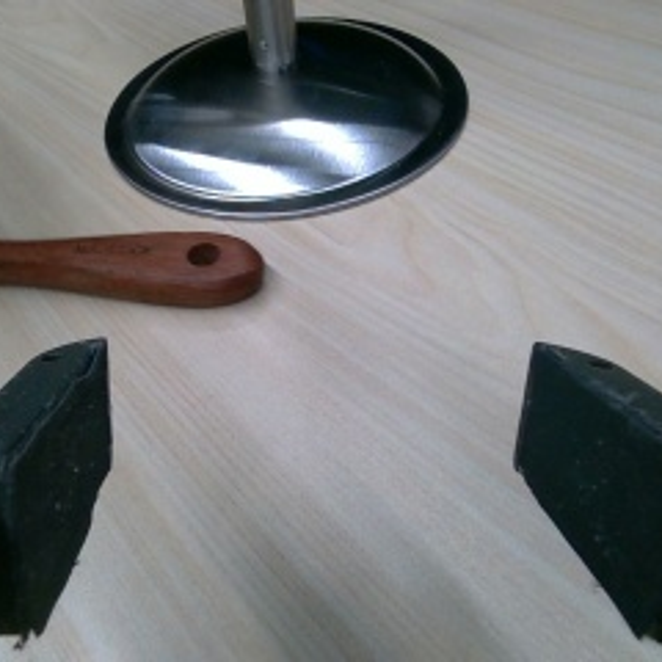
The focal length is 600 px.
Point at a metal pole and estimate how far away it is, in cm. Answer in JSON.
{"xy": [271, 56], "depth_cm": 23.0}
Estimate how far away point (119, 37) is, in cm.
30.9
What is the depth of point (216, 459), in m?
0.150
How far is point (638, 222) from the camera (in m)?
0.185
